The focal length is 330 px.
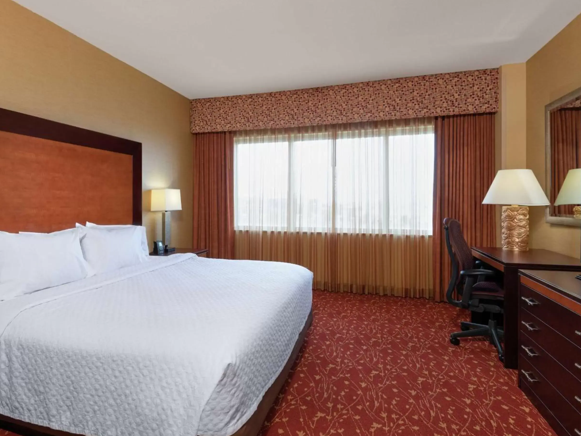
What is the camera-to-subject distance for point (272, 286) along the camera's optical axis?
243 cm

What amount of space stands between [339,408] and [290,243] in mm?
2957

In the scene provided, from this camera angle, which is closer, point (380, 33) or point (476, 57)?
point (380, 33)

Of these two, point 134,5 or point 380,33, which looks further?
point 380,33

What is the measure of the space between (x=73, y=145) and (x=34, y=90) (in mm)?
513

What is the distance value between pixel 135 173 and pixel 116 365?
2.76m

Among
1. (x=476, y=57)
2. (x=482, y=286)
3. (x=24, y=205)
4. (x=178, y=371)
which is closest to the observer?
(x=178, y=371)

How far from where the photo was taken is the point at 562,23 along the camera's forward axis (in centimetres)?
308

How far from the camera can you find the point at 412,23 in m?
2.96

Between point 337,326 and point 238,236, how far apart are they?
7.37 ft

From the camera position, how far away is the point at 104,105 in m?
3.33

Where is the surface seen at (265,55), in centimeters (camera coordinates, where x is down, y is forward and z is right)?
(-174, 351, -28)

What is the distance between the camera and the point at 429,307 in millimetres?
4170

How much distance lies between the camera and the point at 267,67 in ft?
12.6

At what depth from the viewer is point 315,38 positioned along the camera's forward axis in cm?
318

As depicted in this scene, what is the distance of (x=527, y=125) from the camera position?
3.87 meters

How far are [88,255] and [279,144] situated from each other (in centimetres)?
306

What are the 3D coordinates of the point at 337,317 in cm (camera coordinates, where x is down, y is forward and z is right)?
(110, 377, 51)

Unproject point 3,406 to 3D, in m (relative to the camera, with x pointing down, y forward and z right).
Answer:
(0.97, 1.63, -1.49)

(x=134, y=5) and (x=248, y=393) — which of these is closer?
(x=248, y=393)

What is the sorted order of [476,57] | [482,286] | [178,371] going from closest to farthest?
[178,371]
[482,286]
[476,57]

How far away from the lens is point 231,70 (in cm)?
390

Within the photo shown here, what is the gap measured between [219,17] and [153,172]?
7.04ft
